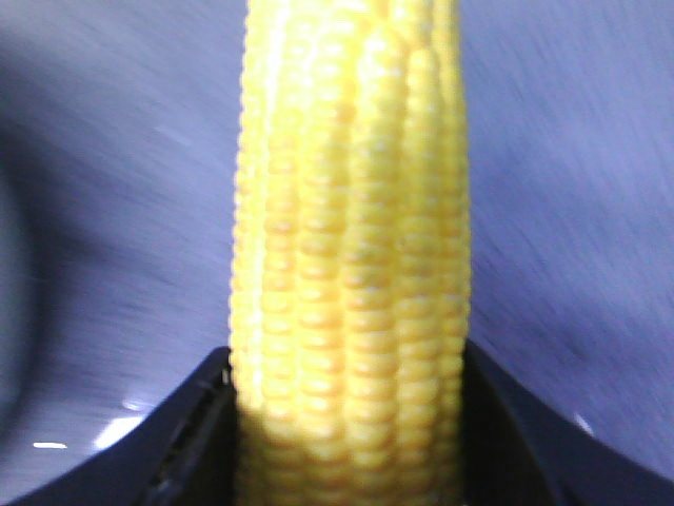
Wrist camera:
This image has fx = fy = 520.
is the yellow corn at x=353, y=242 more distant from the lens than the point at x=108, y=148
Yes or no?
no
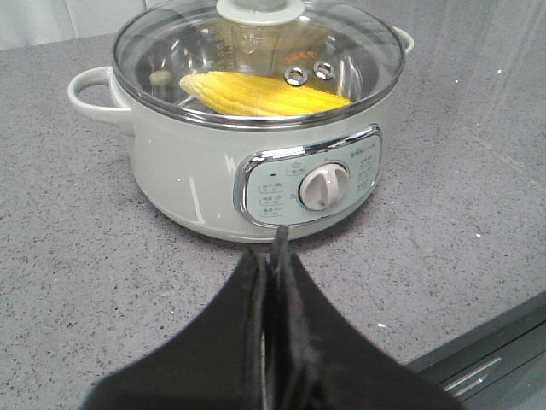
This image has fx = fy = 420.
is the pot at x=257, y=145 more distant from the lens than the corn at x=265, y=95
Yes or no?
no
